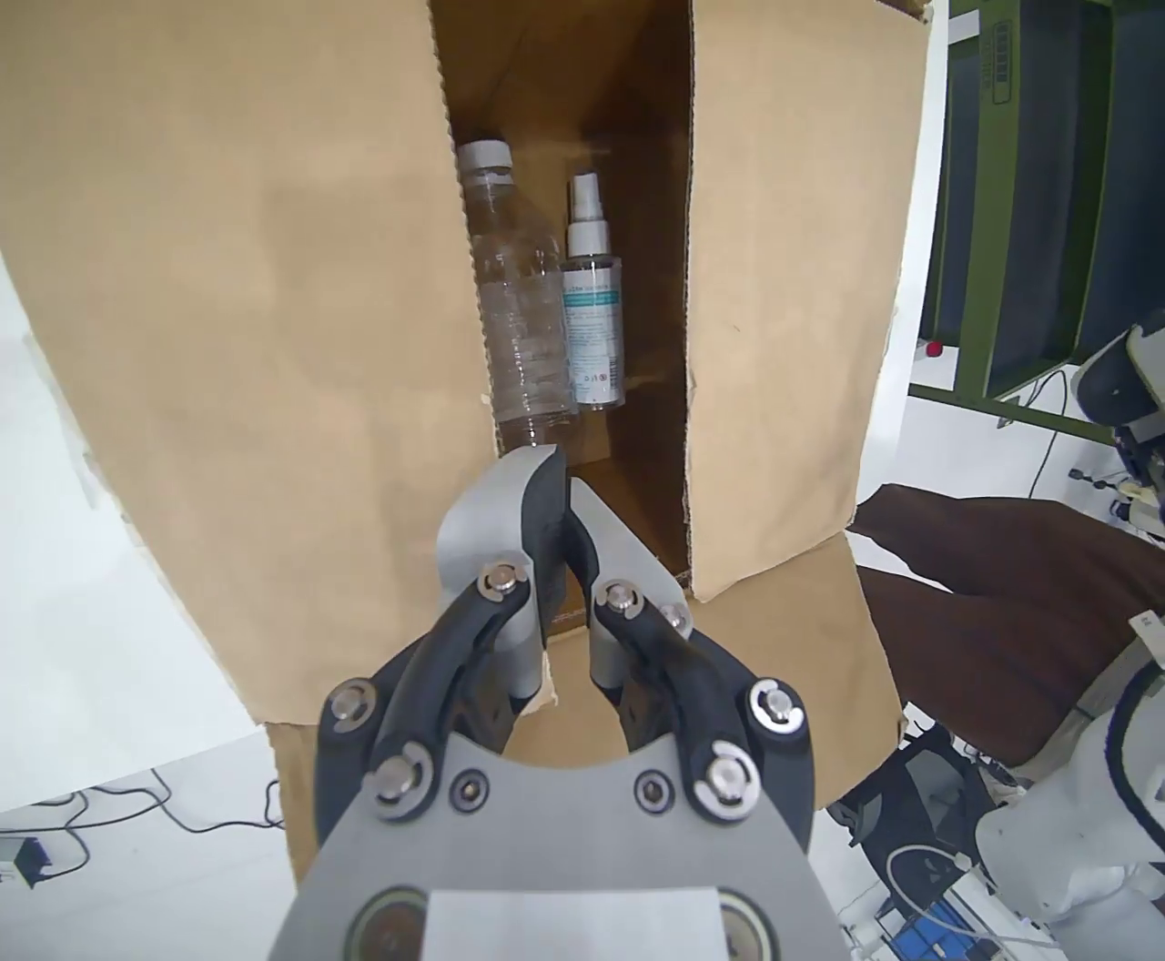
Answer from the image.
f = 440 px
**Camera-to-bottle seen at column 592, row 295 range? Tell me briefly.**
I'd estimate 0.267 m.

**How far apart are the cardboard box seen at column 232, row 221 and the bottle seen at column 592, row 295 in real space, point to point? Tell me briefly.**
~0.198 m

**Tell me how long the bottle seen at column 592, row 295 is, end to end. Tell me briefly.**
Somewhere around 0.141 m.

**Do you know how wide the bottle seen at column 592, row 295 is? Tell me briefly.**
Around 0.035 m, I'd say.

